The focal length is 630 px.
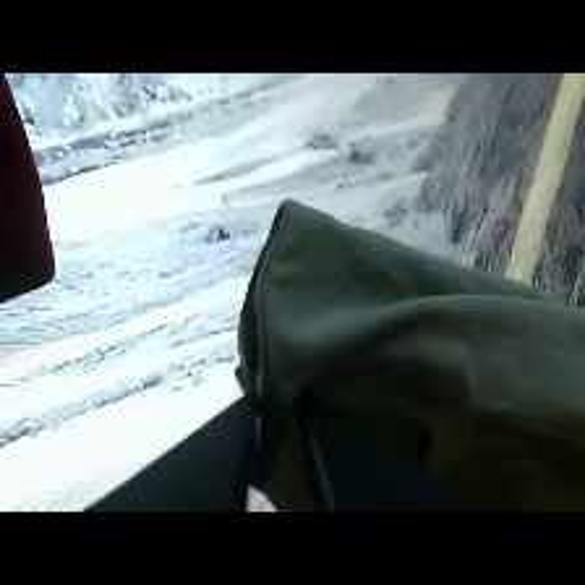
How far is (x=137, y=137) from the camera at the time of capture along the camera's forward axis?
0.281 m

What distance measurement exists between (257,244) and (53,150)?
10.0 cm

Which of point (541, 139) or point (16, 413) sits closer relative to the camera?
point (16, 413)

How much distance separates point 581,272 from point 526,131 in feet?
0.321

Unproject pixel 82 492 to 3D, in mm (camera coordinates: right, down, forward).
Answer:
(-83, 83, 275)

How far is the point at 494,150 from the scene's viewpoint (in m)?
0.365

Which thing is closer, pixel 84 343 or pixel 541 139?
pixel 84 343

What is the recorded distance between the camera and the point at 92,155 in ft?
0.888

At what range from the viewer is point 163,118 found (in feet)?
0.938

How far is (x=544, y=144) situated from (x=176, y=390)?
0.873 ft

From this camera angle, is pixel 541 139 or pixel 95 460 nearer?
pixel 95 460

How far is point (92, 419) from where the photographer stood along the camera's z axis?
10.85 inches

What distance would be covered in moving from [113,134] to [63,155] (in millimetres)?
25

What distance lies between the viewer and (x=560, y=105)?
38.3 centimetres

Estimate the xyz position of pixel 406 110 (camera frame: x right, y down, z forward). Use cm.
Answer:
(7.2, -10.4, 33.9)

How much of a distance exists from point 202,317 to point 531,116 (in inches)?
9.31

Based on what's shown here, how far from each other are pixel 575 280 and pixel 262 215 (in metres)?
0.220

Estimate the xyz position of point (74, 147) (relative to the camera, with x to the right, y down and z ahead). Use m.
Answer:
(-0.084, -0.066, 0.266)

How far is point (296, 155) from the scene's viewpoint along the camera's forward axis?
12.39 inches

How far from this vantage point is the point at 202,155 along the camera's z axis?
29.4 cm

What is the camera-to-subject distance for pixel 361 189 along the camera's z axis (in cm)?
32.7
